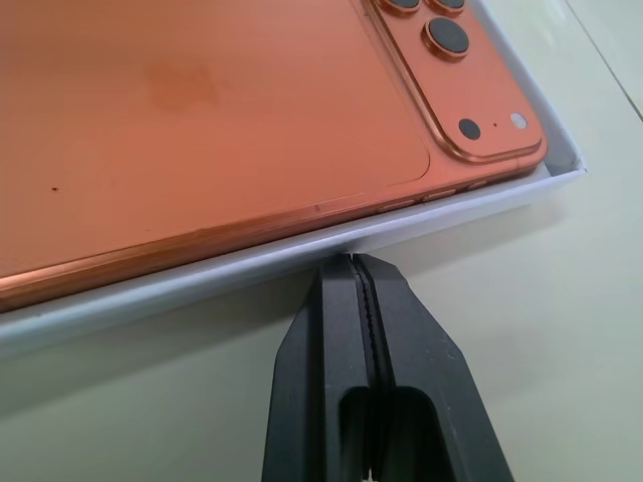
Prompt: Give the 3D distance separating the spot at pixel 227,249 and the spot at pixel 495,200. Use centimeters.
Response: 7 centimeters.

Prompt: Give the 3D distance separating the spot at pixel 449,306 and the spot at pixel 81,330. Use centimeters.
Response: 9 centimeters.

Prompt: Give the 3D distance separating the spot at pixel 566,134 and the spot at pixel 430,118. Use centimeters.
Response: 6 centimeters.

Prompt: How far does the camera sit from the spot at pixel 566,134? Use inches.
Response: 5 inches.

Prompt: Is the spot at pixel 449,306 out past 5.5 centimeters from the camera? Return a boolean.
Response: True

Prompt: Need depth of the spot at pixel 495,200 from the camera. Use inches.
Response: 4 inches.

